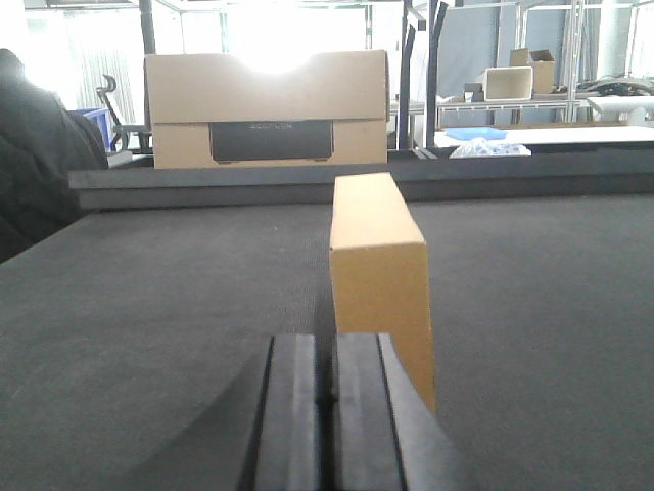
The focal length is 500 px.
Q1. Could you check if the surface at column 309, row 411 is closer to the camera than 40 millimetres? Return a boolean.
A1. False

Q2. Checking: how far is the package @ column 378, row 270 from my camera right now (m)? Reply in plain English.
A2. Looking through the camera, the package @ column 378, row 270 is about 0.276 metres away.

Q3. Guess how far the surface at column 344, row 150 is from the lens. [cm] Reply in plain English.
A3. The surface at column 344, row 150 sits 102.9 centimetres from the camera.

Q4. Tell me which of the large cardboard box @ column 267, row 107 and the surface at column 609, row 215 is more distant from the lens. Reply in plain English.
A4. Out of the large cardboard box @ column 267, row 107 and the surface at column 609, row 215, the one further from the camera is the large cardboard box @ column 267, row 107.

